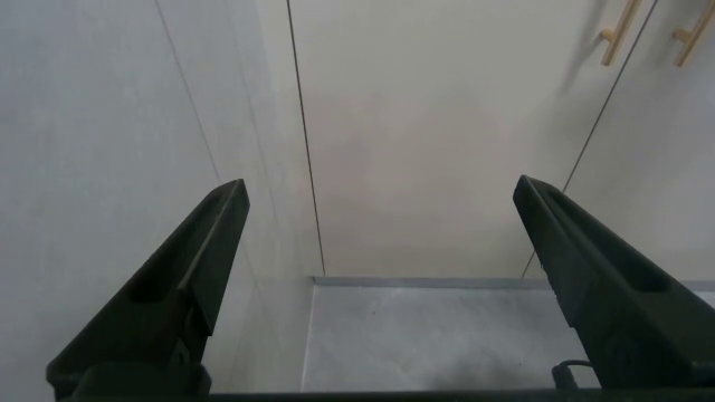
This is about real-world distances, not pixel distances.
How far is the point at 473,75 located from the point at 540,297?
1.958 ft

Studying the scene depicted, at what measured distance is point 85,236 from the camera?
0.488 feet

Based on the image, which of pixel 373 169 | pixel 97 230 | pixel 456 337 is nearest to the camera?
pixel 97 230

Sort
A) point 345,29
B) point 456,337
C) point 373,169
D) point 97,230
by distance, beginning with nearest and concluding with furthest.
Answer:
1. point 97,230
2. point 345,29
3. point 373,169
4. point 456,337

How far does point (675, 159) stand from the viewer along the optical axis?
0.515 m

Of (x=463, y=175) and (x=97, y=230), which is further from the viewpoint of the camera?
(x=463, y=175)

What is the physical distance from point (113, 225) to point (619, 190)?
0.652m

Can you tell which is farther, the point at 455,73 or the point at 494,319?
the point at 494,319

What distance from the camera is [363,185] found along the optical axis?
55.3 centimetres

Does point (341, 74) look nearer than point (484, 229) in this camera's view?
Yes

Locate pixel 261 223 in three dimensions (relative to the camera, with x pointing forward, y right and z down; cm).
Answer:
(39.5, -10.3, 2.0)

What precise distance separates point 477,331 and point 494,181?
37.5cm

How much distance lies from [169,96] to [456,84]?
0.335m

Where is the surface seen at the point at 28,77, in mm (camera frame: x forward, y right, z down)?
(126, -115, -45)

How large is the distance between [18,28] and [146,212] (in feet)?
0.301

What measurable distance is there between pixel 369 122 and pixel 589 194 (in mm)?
371

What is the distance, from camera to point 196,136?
0.238m

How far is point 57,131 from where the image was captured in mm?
137

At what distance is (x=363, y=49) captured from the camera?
40.7 cm

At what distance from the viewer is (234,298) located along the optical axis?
32.1cm

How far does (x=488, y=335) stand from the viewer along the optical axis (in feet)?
2.490

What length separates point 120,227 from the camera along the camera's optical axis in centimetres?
16.9

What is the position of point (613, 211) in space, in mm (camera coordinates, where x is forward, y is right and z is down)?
(591, 421, 10)
